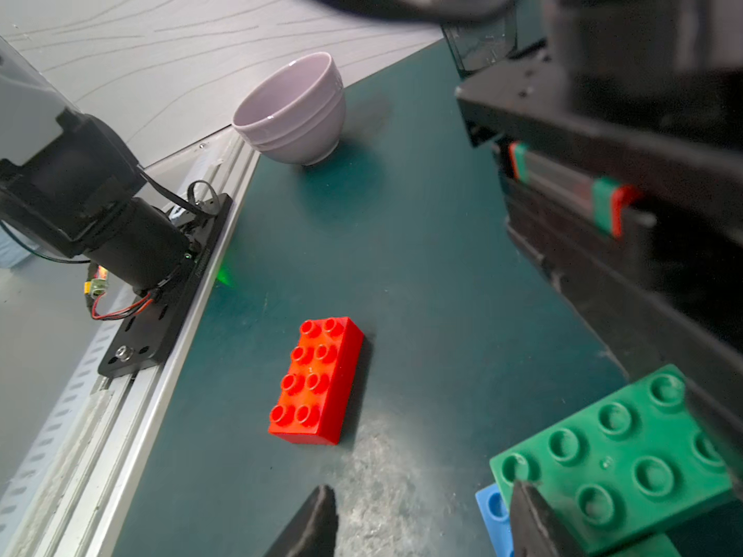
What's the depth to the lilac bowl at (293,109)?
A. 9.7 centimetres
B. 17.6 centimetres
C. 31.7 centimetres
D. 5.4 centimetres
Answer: C
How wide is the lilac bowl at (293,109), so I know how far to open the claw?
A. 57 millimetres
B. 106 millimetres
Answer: B
